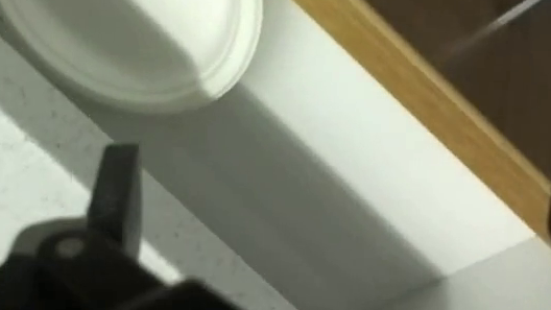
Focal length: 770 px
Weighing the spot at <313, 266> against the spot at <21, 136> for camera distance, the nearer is the spot at <21, 136>.
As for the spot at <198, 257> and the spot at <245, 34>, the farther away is the spot at <245, 34>.
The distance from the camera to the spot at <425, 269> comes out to 47.9 centimetres.
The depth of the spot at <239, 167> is 47.7 centimetres.
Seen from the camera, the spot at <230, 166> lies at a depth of 48.0 centimetres.
